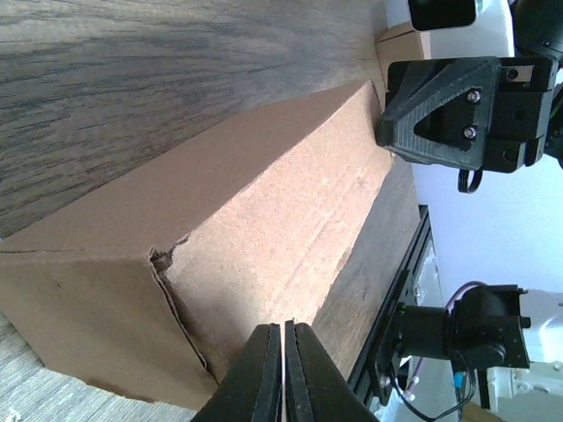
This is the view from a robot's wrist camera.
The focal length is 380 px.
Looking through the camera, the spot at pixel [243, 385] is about 0.06 m away.
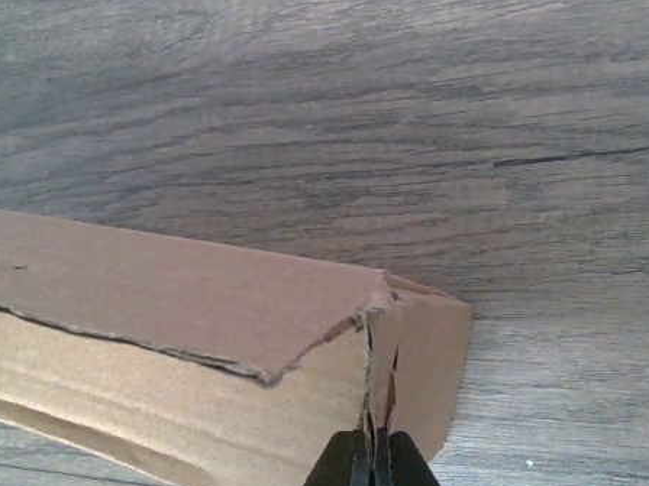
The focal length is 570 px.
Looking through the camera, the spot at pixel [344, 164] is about 0.22 m away.
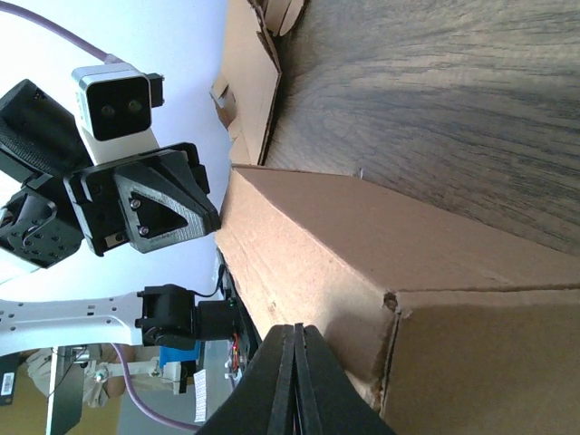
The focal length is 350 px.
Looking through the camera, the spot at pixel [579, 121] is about 0.12 m away.
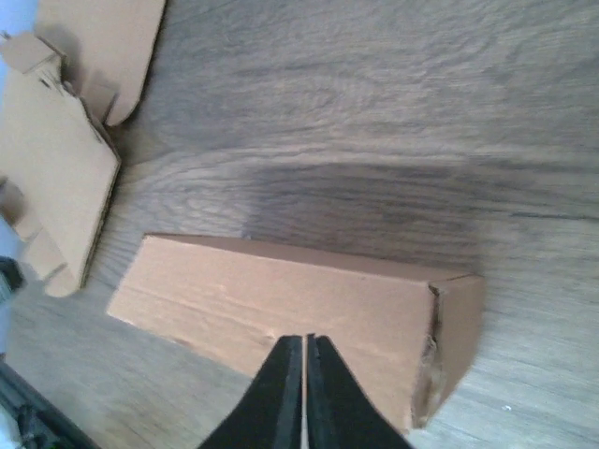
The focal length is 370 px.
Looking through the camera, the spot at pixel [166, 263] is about 0.21 m away.
